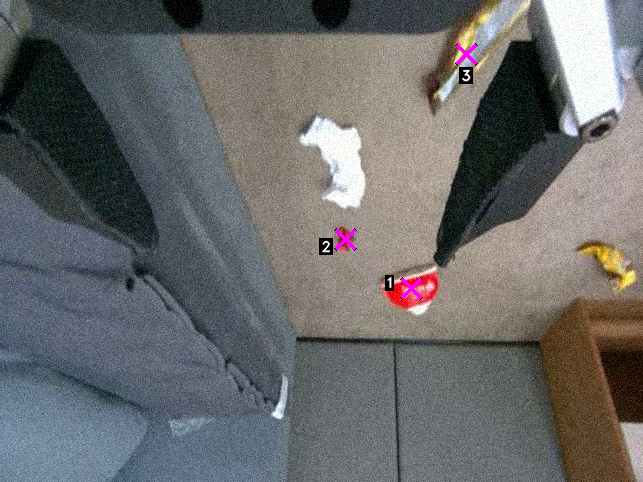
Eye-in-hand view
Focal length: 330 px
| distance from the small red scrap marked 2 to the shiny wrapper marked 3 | 0.437 meters. |
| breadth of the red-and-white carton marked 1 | 0.143 meters. |
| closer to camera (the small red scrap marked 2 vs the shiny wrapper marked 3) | The shiny wrapper. |
